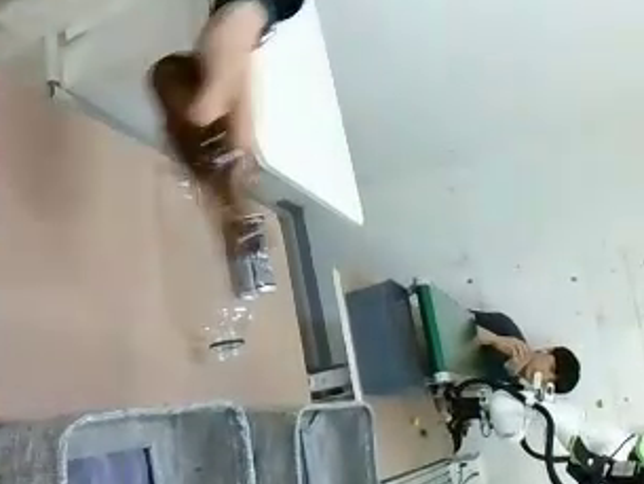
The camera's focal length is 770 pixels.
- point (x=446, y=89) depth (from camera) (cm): 303
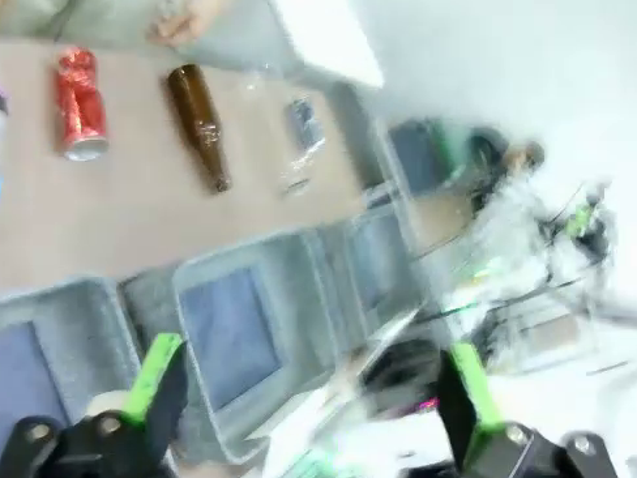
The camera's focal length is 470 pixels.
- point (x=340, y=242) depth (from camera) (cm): 79
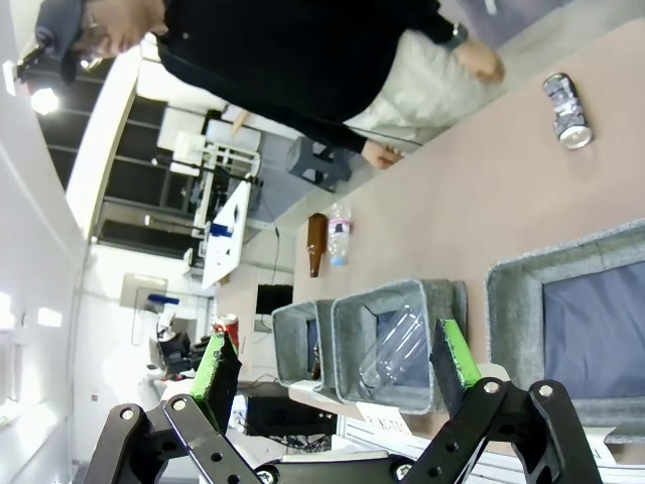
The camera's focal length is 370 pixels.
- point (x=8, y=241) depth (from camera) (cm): 233
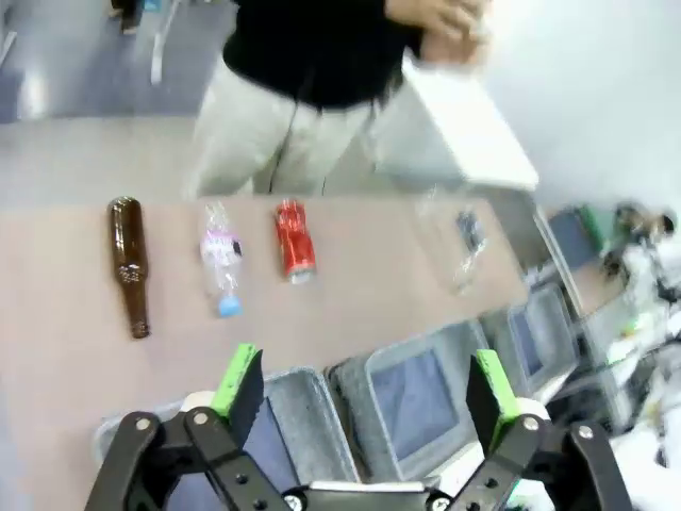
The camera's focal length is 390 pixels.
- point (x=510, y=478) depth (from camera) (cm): 7
